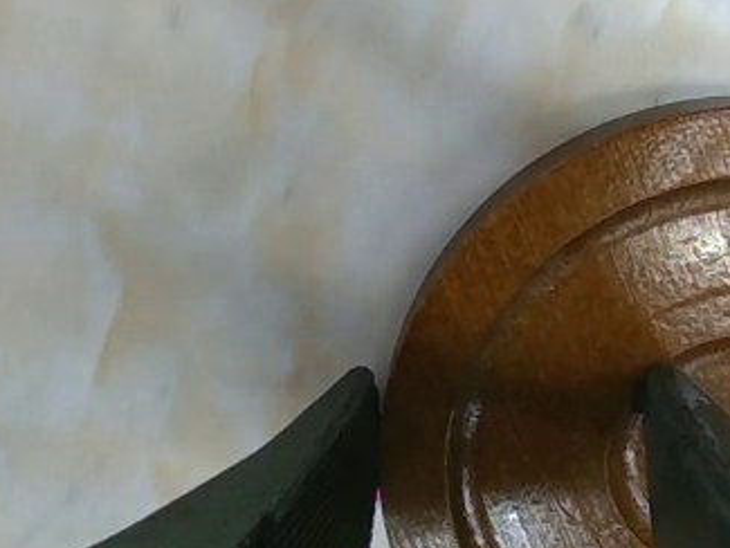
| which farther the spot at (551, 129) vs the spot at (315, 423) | the spot at (551, 129) |
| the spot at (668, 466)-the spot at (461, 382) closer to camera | the spot at (668, 466) |
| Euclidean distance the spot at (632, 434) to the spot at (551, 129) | 48 millimeters |
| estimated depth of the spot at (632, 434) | 144 millimeters |
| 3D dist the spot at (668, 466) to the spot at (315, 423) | 45 millimeters |
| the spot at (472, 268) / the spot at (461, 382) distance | 18 millimeters |
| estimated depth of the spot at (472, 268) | 139 millimeters |
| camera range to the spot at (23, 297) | 157 millimeters |
